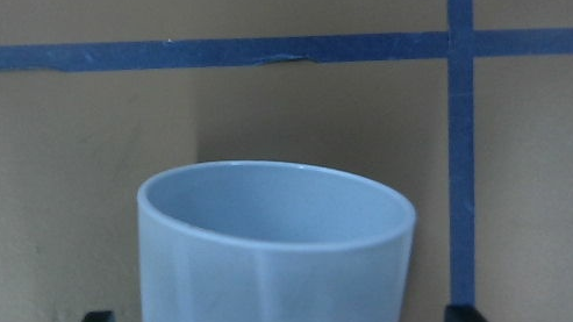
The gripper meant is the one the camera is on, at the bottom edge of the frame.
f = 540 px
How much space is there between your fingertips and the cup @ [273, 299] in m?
About 0.020 meters straight-line.
